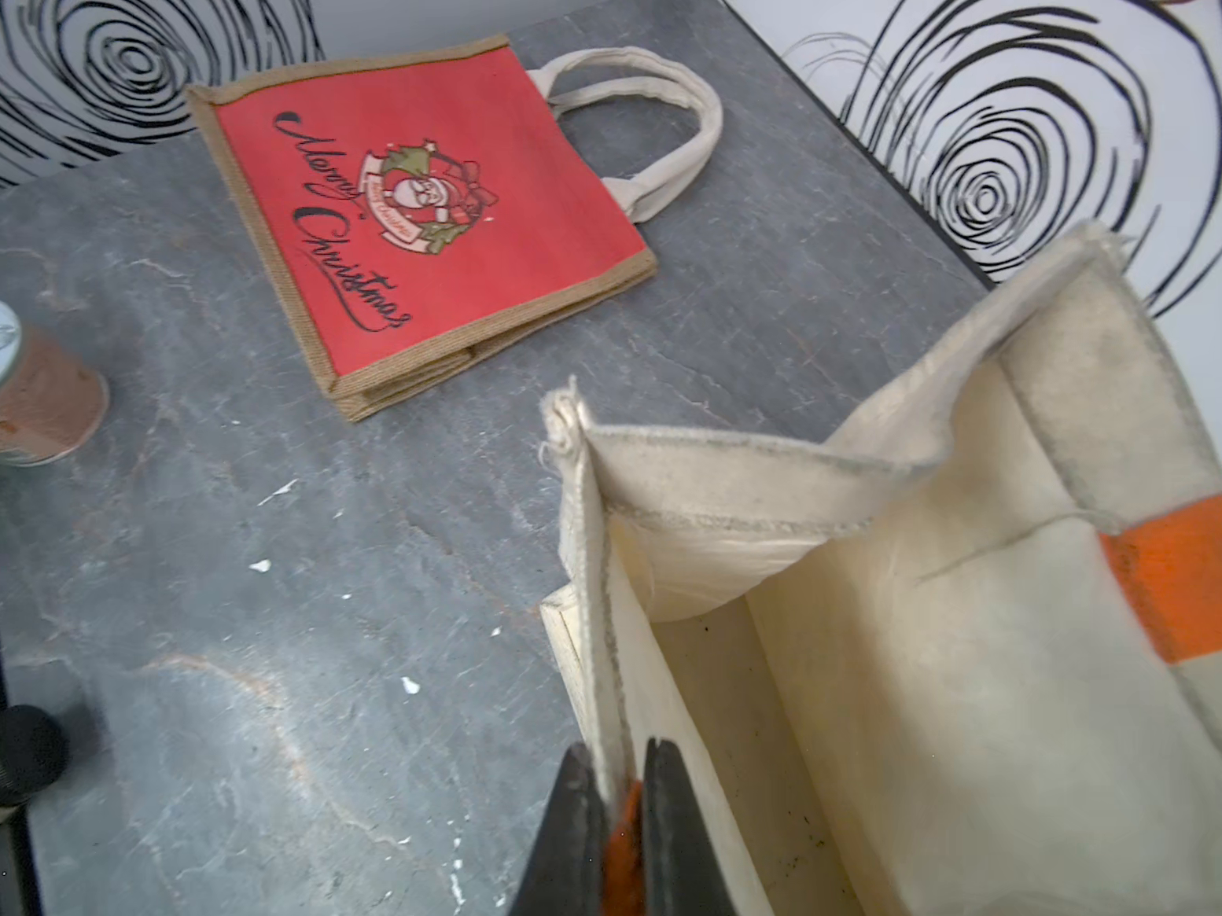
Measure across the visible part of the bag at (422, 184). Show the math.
Physical size ≈ 37.0 cm
Endpoints: (263, 259), (680, 64)
Apparent size = √((680 - 263)² + (259 - 64)²) = 460 px
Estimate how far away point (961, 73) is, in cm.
43.1
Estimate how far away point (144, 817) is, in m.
0.27
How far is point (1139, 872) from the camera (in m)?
0.15
